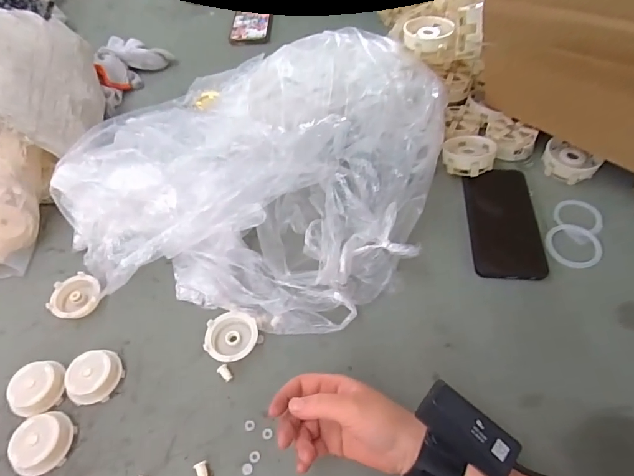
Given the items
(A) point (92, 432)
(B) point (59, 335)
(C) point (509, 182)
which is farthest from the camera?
(C) point (509, 182)

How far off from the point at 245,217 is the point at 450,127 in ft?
1.098

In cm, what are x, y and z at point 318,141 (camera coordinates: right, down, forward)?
(0.2, -10.9, 46.3)

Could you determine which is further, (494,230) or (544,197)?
(494,230)

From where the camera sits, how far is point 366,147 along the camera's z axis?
1.581ft

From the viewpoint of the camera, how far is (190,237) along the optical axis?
1.296ft

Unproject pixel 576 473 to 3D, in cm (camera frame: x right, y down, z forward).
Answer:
(22.1, 20.0, 34.9)

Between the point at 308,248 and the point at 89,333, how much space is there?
267 mm

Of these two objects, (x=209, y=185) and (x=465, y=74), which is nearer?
(x=209, y=185)

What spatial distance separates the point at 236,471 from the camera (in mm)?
366

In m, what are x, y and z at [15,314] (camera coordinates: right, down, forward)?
(-0.352, 0.090, 0.478)

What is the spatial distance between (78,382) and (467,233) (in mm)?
454

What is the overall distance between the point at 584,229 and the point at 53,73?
0.726 m

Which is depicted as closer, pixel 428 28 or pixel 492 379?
pixel 492 379

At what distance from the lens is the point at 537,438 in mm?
372

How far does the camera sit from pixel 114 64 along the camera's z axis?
70.5 cm

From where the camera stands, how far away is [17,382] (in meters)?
0.406

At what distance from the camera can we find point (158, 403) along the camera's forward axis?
0.409m

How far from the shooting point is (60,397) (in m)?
0.412

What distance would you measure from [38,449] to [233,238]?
262mm

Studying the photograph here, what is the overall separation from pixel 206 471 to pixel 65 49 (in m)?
0.615

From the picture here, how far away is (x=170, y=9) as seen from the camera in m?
0.899

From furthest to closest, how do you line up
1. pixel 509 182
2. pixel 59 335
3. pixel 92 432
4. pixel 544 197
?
pixel 509 182 → pixel 544 197 → pixel 59 335 → pixel 92 432
